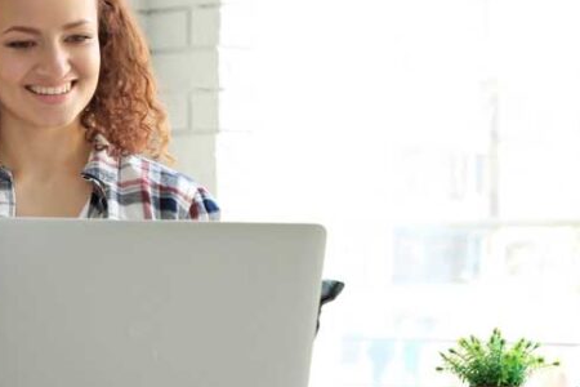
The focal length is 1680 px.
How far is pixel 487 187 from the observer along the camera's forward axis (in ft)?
20.0

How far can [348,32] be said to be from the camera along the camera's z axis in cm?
373

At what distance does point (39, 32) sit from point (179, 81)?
139 cm

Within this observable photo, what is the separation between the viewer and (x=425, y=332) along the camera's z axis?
5.28 m

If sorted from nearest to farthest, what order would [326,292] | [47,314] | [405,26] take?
1. [47,314]
2. [326,292]
3. [405,26]

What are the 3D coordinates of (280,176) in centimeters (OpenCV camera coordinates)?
(-2, -4, 350)

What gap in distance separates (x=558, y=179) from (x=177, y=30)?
9.86 ft

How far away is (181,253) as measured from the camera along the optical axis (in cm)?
148

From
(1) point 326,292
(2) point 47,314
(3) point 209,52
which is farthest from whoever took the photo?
(3) point 209,52

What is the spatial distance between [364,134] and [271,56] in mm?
417

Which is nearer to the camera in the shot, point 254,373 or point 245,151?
point 254,373

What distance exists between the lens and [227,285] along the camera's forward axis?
4.92 ft

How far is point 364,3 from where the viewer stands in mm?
4111

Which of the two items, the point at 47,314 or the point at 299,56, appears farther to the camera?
the point at 299,56

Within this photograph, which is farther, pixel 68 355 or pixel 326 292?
pixel 326 292

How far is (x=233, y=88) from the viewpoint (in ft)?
11.1

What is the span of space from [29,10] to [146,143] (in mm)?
269

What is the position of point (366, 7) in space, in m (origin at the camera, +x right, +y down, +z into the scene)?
(0.18, -0.45, 4.12)

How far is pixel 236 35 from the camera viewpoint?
3.41 metres

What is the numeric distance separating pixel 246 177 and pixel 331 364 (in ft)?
1.52

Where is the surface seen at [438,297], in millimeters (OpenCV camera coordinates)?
(475, 332, 5388)

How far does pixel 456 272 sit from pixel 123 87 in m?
3.68

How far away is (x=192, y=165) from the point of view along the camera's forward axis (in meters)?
3.41
